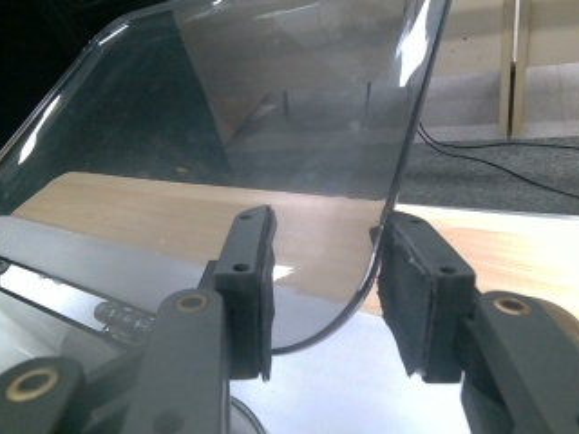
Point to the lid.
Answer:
(254, 109)

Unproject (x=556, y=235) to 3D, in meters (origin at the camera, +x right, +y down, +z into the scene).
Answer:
(0.157, 0.011, 0.228)

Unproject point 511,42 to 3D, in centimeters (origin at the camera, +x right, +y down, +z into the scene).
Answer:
(61.1, -48.1, 106.9)

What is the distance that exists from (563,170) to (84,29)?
147.3 centimetres

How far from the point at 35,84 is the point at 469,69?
4.296 feet

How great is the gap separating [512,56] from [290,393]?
1228 mm

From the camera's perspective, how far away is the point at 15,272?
0.157m

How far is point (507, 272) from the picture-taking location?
221mm

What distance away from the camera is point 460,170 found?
1246mm

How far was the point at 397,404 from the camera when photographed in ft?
0.542

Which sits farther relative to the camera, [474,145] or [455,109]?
[455,109]

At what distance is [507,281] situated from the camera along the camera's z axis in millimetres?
217

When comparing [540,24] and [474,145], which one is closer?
[540,24]

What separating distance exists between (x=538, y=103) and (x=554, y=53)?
223 millimetres

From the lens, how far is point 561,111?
1.295 m

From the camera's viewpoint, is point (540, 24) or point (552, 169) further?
point (552, 169)

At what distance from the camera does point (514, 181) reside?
1.144 metres

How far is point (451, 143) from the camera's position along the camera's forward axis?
4.432ft
